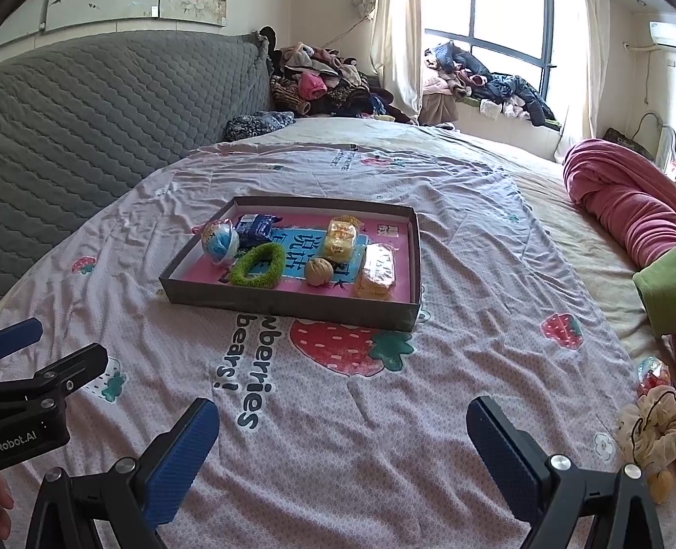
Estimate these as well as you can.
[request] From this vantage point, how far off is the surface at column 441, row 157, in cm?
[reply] 80
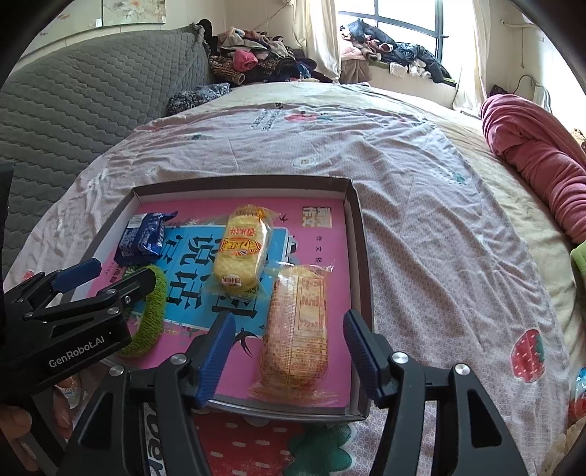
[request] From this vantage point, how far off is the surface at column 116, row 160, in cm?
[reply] 42
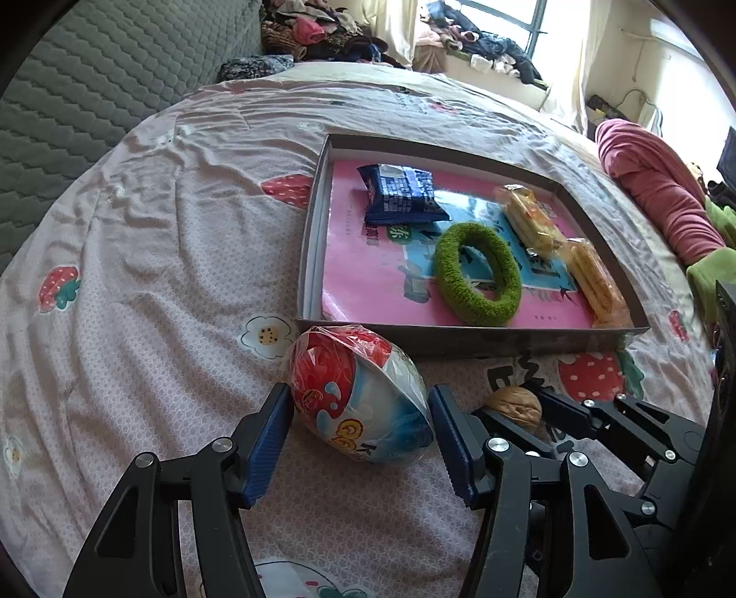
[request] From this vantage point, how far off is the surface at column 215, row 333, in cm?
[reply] 15
